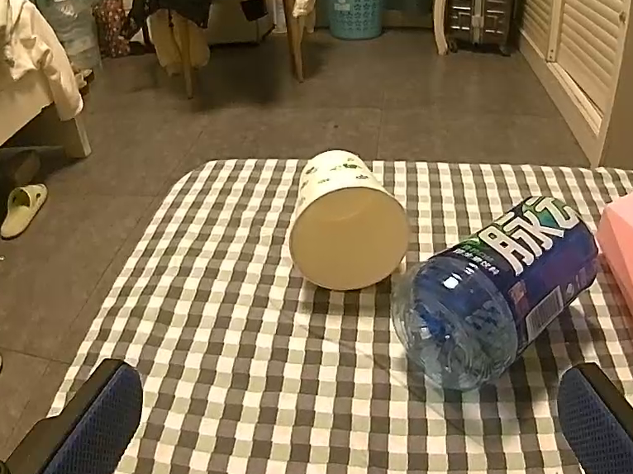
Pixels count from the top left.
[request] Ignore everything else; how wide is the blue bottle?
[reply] approximately 5.9cm
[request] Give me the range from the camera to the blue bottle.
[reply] approximately 22.6cm
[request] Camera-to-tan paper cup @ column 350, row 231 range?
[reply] approximately 29.8cm
